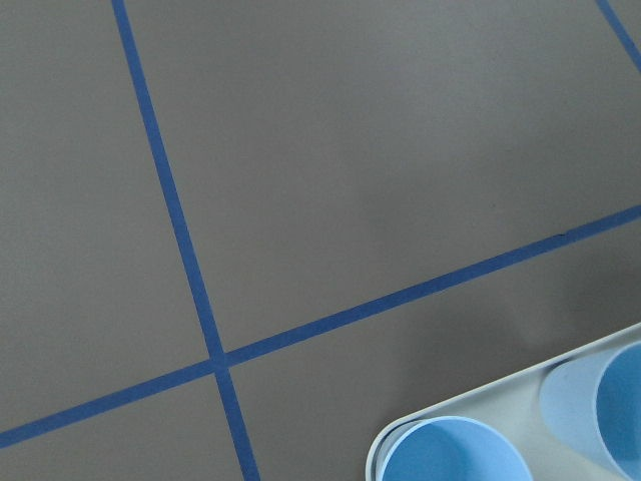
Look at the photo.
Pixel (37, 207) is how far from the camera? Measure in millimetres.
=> Somewhere near 348 mm.
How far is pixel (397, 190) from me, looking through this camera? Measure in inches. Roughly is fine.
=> Around 14 in.
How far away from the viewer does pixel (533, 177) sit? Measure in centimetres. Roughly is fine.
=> It's roughly 36 cm from the lens.
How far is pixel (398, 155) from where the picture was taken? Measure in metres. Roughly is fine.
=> 0.36 m or so.
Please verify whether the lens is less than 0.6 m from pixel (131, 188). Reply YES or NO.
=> YES
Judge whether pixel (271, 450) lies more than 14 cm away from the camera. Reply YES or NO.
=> YES
